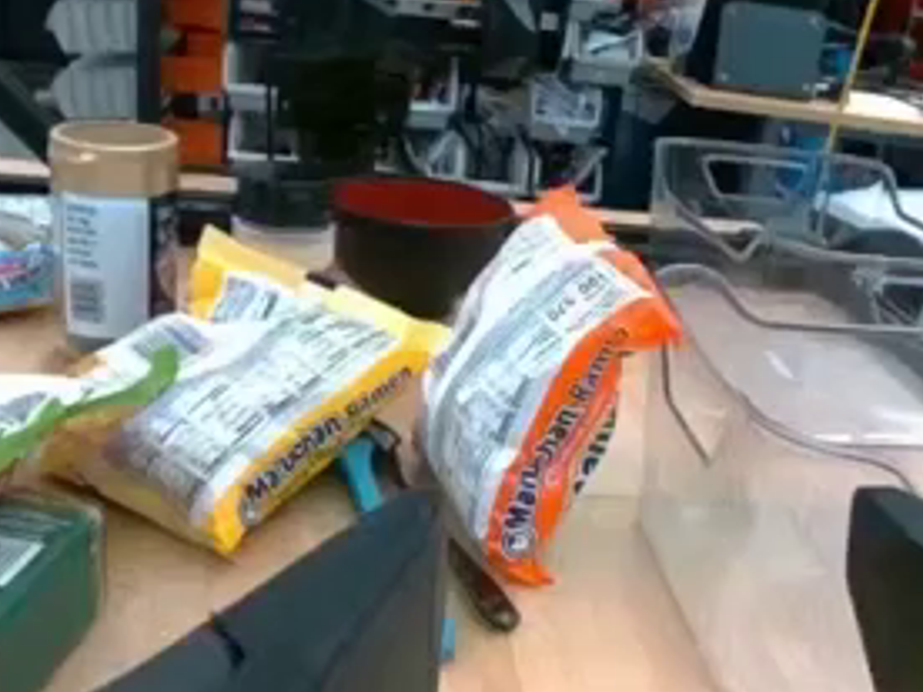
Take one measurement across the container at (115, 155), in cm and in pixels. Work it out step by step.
Actual size ≈ 5.3 cm
Edge pixels: (58, 235), (175, 235)
Size in the image = 175 - 58 = 117 px
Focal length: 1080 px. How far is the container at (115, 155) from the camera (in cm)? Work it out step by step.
Depth = focal length · actual size / size in the image = 1080 · 5.3 / 117 = 48.9 cm
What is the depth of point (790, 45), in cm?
229.7
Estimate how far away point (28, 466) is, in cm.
41.2
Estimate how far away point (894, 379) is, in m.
0.57
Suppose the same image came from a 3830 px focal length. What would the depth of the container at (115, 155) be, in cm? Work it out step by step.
Depth = focal length · actual size / size in the image = 3830 · 5.3 / 117 = 173.5 cm
